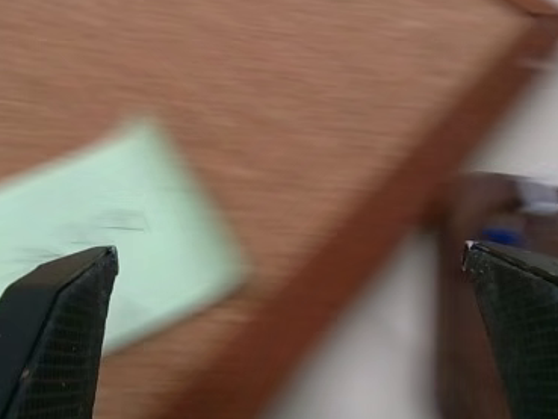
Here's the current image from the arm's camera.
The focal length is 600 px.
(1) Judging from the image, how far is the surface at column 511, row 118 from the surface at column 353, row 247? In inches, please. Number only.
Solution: 3.6
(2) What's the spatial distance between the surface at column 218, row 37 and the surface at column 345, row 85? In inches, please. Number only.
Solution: 1.8
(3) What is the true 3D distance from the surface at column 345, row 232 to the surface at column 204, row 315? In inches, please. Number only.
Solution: 1.9
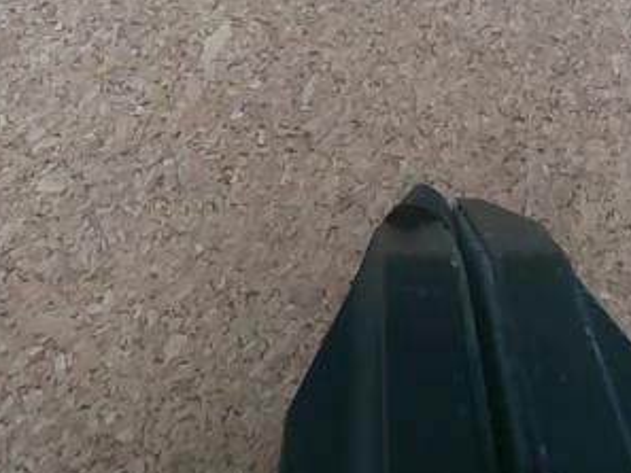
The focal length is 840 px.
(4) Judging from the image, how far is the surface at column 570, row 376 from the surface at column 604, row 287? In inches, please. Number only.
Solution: 1.5
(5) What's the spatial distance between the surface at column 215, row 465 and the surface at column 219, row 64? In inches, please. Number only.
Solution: 2.3
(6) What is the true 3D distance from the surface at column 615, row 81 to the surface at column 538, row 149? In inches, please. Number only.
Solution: 0.7
